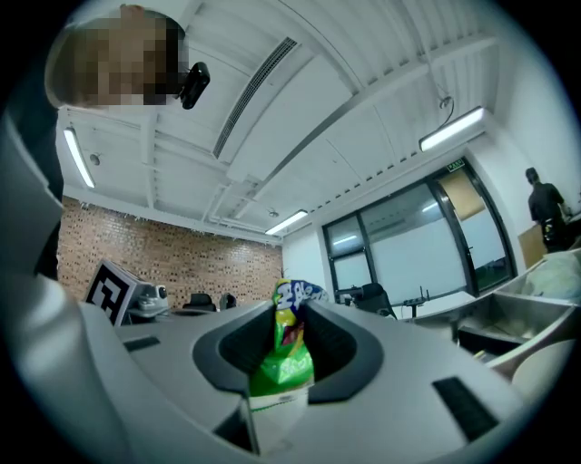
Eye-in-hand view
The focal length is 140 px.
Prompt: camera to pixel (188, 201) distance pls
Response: 246.9 cm

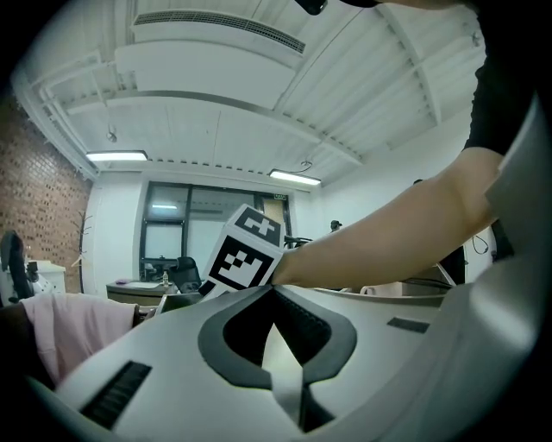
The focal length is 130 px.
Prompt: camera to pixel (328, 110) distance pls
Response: 149.2 cm

